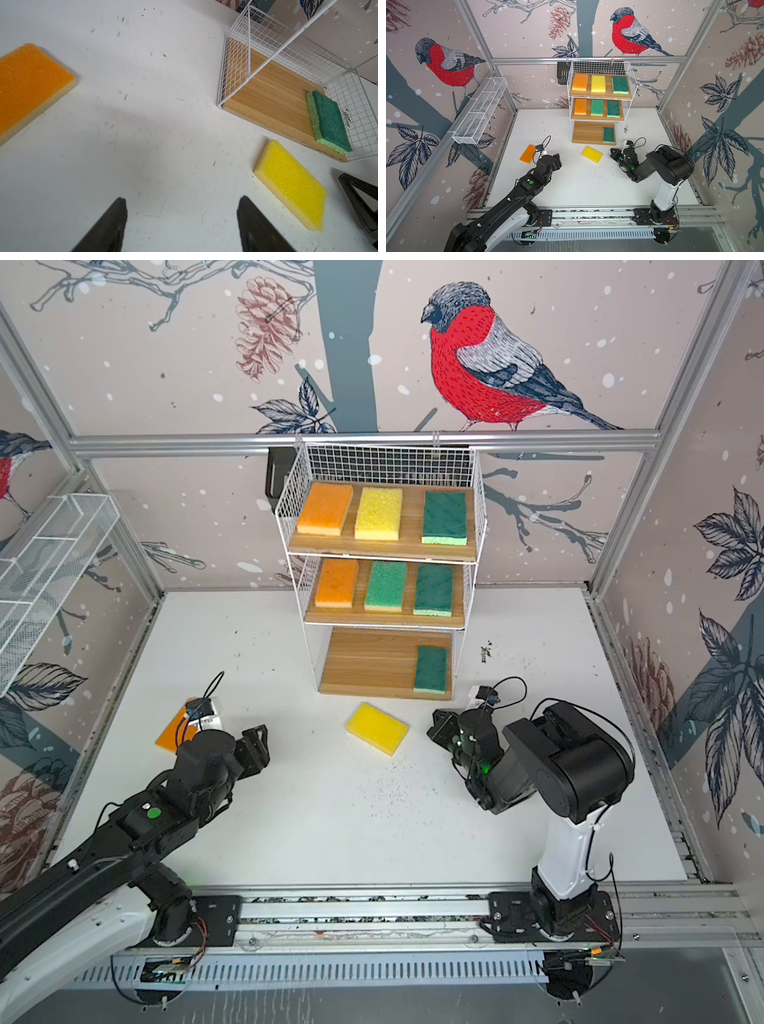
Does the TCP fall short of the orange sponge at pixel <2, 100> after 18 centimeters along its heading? No
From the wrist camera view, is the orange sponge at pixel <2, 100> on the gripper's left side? Yes
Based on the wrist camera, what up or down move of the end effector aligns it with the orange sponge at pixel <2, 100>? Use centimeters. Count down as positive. -1.4
